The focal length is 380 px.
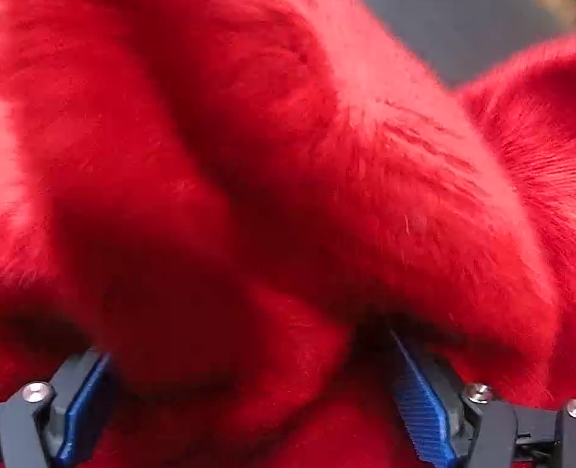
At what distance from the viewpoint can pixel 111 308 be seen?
0.072m

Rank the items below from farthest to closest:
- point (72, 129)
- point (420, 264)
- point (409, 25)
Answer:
point (409, 25) → point (420, 264) → point (72, 129)

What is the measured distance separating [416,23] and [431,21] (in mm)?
15

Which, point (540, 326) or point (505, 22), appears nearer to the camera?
point (540, 326)

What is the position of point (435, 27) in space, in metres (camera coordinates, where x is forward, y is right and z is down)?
(0.217, 0.106, -0.141)

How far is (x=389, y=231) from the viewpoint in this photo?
0.078 metres

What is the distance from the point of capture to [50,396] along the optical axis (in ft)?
0.206

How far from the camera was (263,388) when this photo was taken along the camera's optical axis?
0.091 m

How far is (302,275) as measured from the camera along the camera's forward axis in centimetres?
8.5

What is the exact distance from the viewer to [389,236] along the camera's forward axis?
3.10 inches

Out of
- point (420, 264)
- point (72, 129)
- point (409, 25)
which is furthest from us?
point (409, 25)

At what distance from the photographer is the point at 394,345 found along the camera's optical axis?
0.312ft

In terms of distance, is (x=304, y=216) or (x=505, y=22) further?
(x=505, y=22)

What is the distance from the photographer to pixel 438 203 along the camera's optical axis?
79 millimetres

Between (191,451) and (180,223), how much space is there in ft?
0.219

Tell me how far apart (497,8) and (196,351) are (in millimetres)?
339

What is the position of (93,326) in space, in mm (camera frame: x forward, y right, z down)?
(73, -43, 21)

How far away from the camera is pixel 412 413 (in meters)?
0.082

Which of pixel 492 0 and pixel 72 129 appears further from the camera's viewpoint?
pixel 492 0

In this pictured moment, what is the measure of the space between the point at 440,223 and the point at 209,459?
0.088m

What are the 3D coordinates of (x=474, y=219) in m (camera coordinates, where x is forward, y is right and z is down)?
(0.081, 0.045, -0.003)

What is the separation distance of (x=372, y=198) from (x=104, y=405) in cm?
8.0

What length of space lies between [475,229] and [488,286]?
1.5cm
